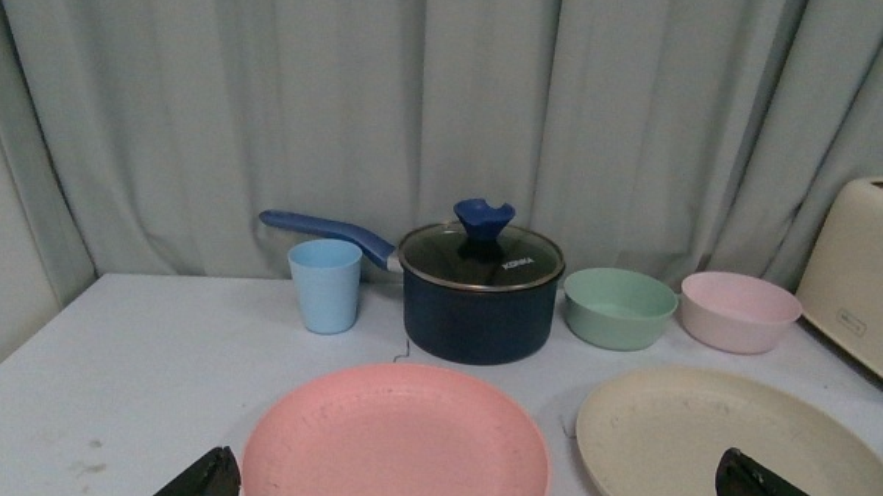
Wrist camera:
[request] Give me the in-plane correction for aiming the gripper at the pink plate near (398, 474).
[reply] In the plane perpendicular to the gripper's axis, the tool must move to align with the pink plate near (398, 474) by 1.9 cm left and 25.3 cm down.
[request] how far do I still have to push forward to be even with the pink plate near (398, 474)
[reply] The forward offset of the pink plate near (398, 474) from the gripper's fingertips along the gripper's pointing direction is 25.9 cm.
